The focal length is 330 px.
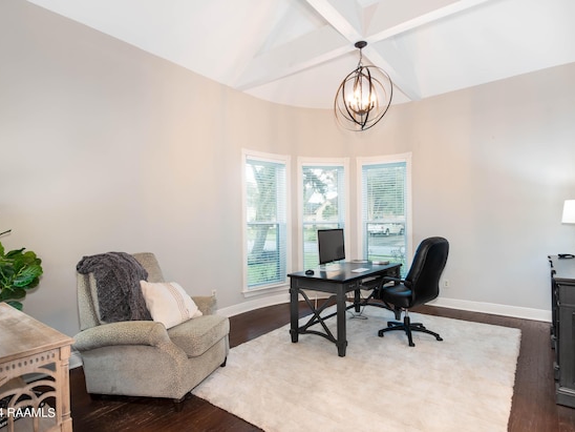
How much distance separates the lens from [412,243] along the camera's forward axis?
482 cm

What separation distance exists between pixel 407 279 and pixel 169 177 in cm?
279

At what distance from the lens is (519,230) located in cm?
401

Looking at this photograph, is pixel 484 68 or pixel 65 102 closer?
pixel 65 102

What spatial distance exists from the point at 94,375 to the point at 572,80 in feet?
18.3

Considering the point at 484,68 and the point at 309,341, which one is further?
the point at 484,68

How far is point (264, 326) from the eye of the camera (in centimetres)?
396

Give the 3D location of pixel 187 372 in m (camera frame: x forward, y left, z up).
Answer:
(2.33, 0.70, -1.09)

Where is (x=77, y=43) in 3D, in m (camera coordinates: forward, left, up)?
(3.07, 1.90, 1.56)

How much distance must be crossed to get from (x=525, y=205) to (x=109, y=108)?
4.84 m

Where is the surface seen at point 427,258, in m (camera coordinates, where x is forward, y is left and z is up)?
(3.07, -1.34, -0.40)

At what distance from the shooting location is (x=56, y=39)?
9.69ft

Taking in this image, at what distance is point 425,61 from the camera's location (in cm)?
424

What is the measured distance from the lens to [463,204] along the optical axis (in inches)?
174

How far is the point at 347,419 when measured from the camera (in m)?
2.06

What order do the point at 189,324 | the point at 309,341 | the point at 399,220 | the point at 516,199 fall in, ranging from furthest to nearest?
the point at 399,220, the point at 516,199, the point at 309,341, the point at 189,324

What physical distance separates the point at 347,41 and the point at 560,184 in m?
3.01

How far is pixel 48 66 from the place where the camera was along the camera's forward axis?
9.55 feet

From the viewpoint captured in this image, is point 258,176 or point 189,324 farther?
point 258,176

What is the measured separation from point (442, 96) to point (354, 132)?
1.36 meters

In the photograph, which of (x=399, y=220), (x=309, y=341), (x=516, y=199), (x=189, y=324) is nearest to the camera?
(x=189, y=324)

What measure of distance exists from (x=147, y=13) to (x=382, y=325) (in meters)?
4.13

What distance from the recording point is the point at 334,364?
113 inches
